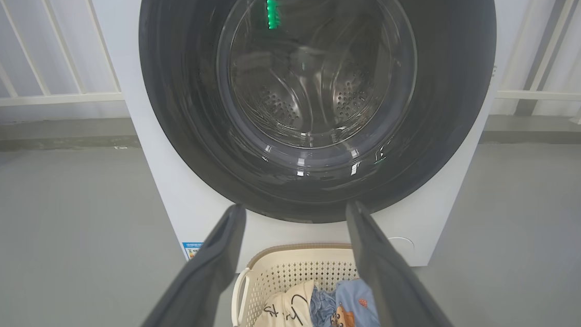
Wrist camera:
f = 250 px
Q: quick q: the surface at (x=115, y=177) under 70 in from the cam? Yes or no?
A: Yes.
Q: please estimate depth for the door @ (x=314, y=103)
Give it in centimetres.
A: 45 cm.
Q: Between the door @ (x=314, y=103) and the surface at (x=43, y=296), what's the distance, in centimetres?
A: 77 cm.
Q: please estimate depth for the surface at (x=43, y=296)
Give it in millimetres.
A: 594 mm.
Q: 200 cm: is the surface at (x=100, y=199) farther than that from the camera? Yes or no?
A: No.
